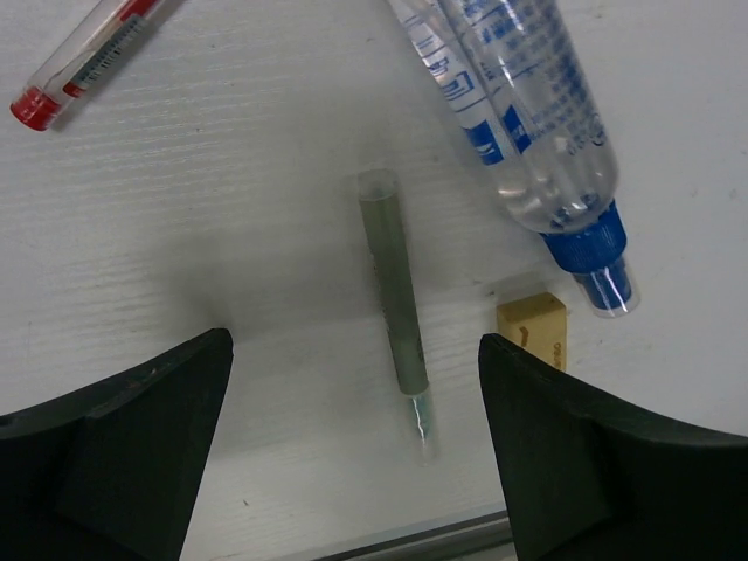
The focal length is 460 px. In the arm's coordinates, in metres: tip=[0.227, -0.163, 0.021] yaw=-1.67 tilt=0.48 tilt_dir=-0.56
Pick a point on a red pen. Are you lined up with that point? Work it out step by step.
Red pen: at (115, 22)
Going straight down, the gripper lands at: (347, 326)
Error right in the picture: about -0.053 m
Error up in the picture: about 0.089 m
Picture right, in the arm's axes = (cos(yaw), sin(yaw)) = (cos(-1.67), sin(-1.67)) = (-0.099, -0.995)
Picture up, in the arm's axes = (-sin(yaw), cos(yaw)) = (0.995, -0.099)
Move = error right * picture right + error up * picture up = -0.053 * (-0.099, -0.995) + 0.089 * (0.995, -0.099) = (0.094, 0.044) m
Goal = tip + move = (0.227, -0.163) + (0.094, 0.044) = (0.321, -0.119) m
Distance to move = sqrt(0.094^2 + 0.044^2) = 0.104 m
Lined up (within 0.02 m)? 0.104 >= 0.02, so no
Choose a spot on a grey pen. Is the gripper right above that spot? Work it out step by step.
Grey pen: at (378, 187)
Going straight down, the gripper lands at: (347, 326)
Error right in the picture: about 0.010 m
Error up in the picture: about 0.048 m
Picture right, in the arm's axes = (cos(yaw), sin(yaw)) = (cos(-1.67), sin(-1.67)) = (-0.099, -0.995)
Picture up, in the arm's axes = (-sin(yaw), cos(yaw)) = (0.995, -0.099)
Move = error right * picture right + error up * picture up = 0.010 * (-0.099, -0.995) + 0.048 * (0.995, -0.099) = (0.047, -0.015) m
Goal = tip + move = (0.227, -0.163) + (0.047, -0.015) = (0.274, -0.178) m
Distance to move = sqrt(0.047^2 + (-0.015)^2) = 0.049 m
Lined up (within 0.02 m)? 0.049 >= 0.02, so no
